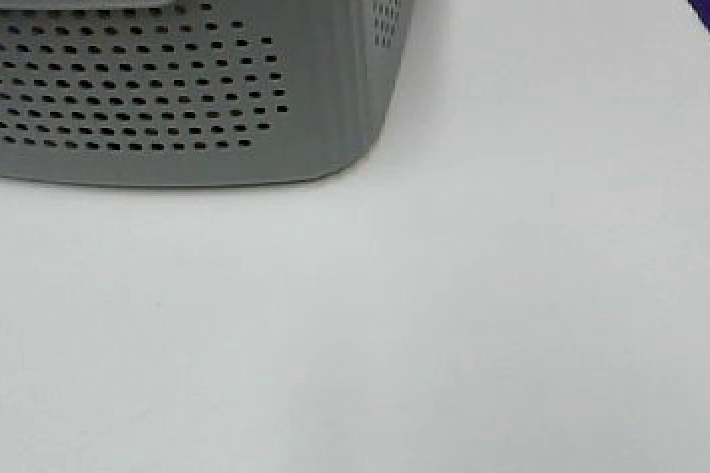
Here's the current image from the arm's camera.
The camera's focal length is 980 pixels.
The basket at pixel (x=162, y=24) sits 30.5 centimetres from the gripper's fingertips.
